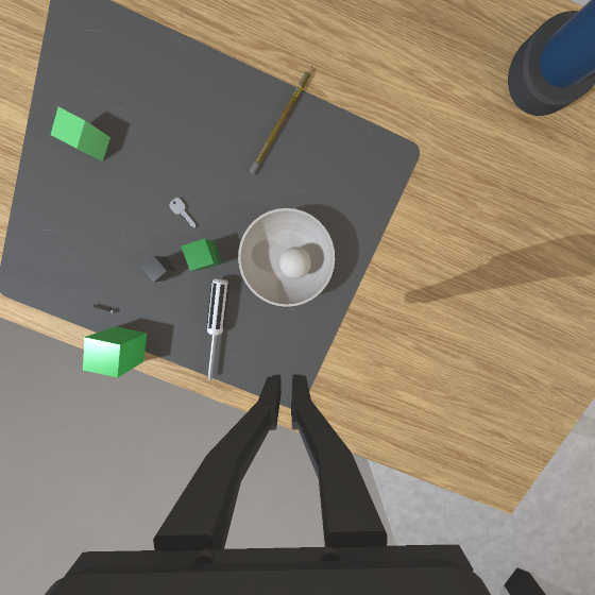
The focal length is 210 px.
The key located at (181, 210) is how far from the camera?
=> 0.278m.
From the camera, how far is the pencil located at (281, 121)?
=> 0.256m.
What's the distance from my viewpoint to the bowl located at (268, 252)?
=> 0.283m.
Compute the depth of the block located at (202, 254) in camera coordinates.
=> 0.258m.
